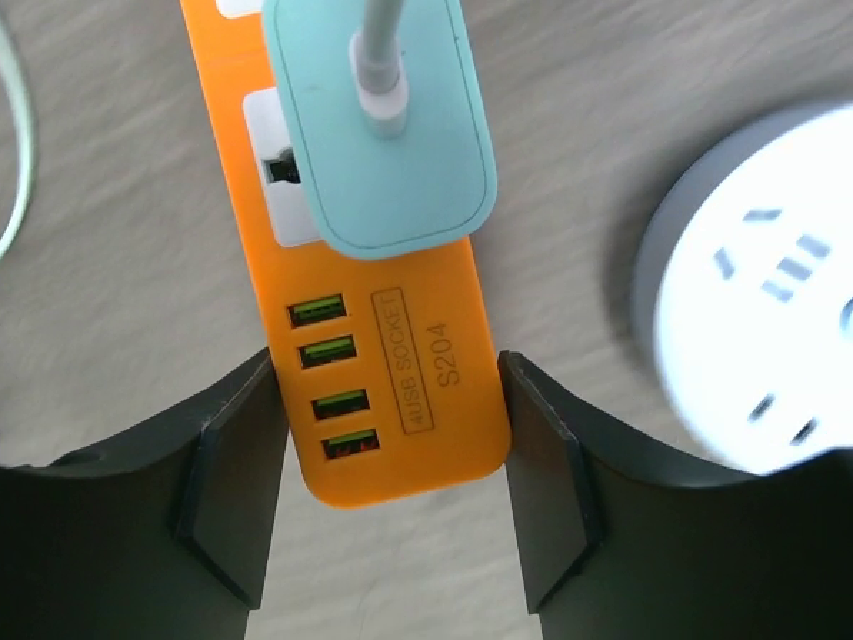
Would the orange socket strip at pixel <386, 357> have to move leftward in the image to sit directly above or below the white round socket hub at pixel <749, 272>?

no

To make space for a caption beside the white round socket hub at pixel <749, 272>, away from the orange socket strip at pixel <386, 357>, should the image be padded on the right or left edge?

right

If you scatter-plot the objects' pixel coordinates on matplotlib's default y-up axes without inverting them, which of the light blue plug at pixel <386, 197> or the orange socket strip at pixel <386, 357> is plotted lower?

the light blue plug

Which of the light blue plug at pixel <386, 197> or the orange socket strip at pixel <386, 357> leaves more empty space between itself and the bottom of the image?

the light blue plug

